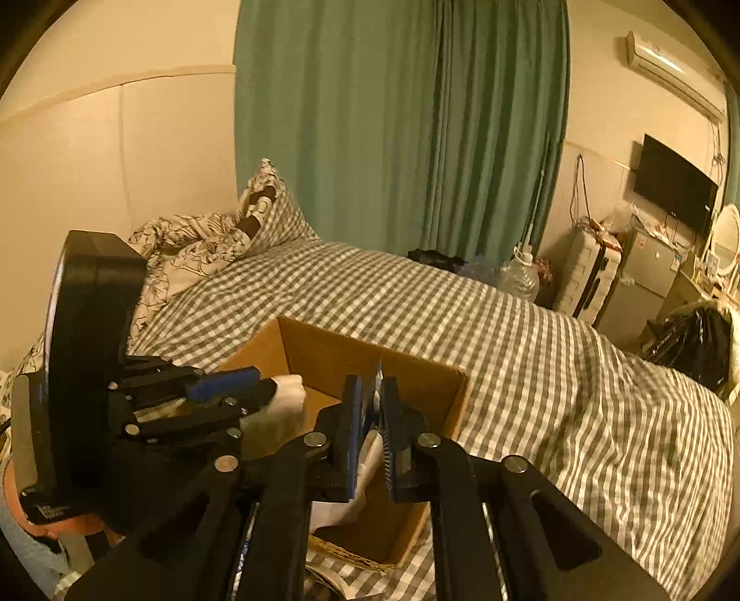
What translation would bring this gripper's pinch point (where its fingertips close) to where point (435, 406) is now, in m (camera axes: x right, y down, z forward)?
(0.067, 0.063, 0.149)

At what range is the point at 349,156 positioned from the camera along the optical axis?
1144 millimetres

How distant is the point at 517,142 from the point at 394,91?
96.8 centimetres

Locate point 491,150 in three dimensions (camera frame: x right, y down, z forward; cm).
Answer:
(86.3, -113.3, 166.1)

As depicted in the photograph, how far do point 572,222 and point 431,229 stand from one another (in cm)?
110.8

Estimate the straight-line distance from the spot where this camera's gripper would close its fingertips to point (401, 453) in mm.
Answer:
55

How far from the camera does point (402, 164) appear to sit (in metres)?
1.563

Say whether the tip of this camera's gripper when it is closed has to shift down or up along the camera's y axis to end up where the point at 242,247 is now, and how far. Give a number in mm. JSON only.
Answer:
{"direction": "up", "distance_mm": 152}

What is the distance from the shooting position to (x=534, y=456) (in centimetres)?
26.2

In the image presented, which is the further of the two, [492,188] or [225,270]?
[492,188]

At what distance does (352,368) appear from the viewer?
0.991ft

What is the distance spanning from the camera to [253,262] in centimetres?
54.2

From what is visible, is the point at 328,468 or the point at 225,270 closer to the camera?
the point at 328,468

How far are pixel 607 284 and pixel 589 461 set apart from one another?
1.516 m

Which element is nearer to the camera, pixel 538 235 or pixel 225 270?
pixel 225 270

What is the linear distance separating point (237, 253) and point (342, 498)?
0.500 meters

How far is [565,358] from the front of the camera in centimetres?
35.9

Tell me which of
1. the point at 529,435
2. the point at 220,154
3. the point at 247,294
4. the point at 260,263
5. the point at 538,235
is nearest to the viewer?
the point at 529,435

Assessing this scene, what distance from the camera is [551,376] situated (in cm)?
33.0

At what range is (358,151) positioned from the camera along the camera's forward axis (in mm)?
1178

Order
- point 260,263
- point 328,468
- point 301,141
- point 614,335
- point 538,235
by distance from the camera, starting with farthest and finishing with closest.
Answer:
point 538,235
point 614,335
point 301,141
point 260,263
point 328,468

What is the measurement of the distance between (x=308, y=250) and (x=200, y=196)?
1.143 ft

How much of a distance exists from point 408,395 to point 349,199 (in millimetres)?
1168

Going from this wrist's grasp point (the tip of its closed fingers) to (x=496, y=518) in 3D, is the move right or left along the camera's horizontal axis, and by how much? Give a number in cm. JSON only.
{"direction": "right", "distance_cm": 3.2}

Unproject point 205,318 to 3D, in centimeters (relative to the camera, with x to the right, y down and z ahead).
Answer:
(-25.3, 1.3, 38.8)

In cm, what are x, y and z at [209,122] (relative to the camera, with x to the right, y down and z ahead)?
(-41.8, -49.1, 53.7)

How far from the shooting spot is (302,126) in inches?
34.24
